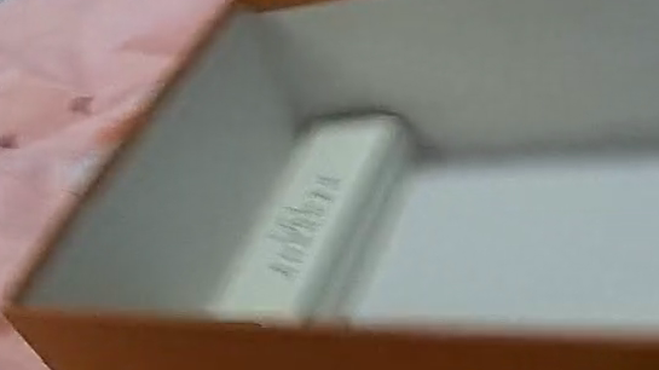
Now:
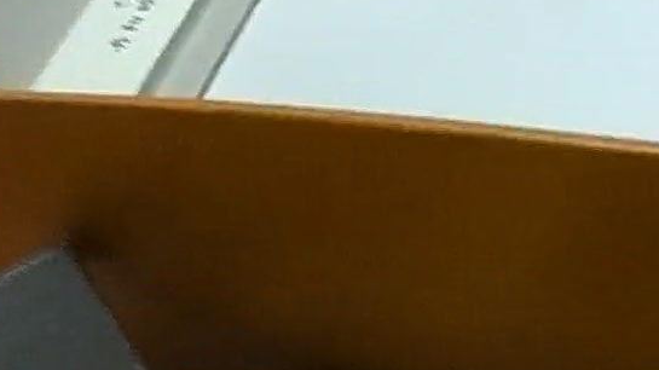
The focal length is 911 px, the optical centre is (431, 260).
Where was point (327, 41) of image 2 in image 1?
[438, 261]
